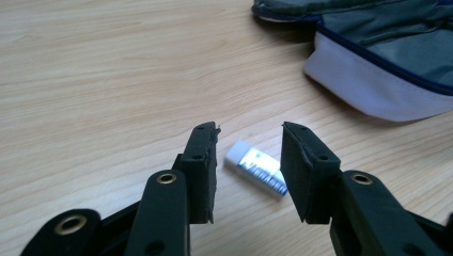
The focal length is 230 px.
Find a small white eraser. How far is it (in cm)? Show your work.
Location: (254, 166)
Endpoints: (251, 181), (268, 154)
Size in pixels = sqrt((268 - 251)^2 + (181 - 154)^2) = 32 px
Real size: about 2.0 cm
Depth = focal length * real size / size in pixels = 230 * 2.0 / 32 = 14.4 cm
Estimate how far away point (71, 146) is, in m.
0.151
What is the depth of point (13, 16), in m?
0.235
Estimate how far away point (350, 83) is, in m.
0.166
